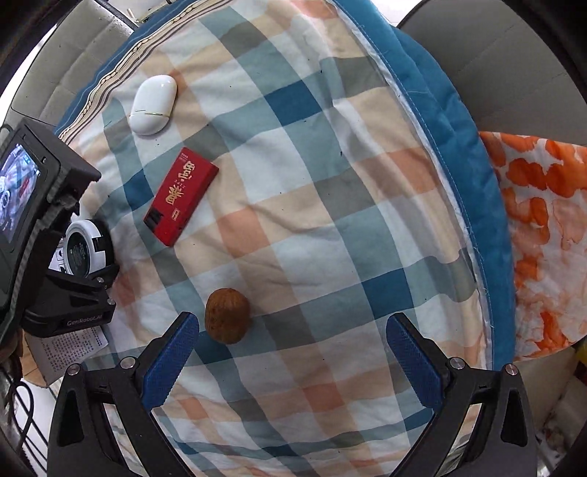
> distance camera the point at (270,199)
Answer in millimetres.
Around 144 mm
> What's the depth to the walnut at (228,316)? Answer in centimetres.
Around 14 cm
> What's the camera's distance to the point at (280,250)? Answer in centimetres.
Around 15 cm
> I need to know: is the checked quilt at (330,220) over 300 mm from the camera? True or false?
False
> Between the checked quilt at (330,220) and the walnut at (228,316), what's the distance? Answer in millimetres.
Around 89 mm
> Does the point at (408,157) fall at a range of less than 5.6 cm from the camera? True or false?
False
